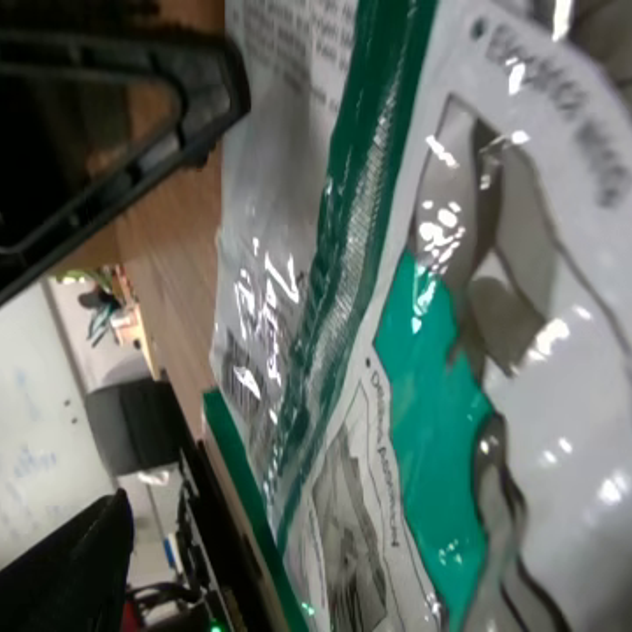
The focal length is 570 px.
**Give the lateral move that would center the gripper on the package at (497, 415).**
Right by 29 millimetres

